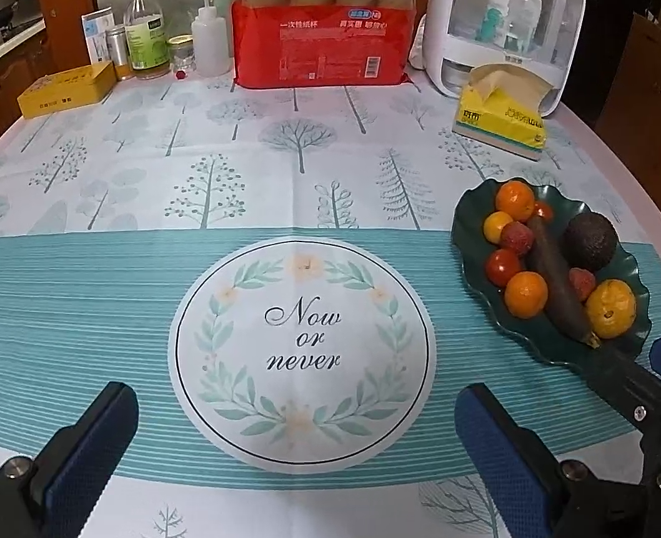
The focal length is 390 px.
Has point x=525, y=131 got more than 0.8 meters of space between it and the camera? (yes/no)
No.
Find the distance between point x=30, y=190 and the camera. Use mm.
Approximately 377 millimeters.
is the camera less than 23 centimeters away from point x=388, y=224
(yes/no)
No.
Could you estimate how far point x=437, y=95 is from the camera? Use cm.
Approximately 59.7 centimeters.
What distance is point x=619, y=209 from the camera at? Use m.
Approximately 0.449 meters.
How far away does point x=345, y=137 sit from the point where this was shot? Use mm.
Approximately 473 millimeters.
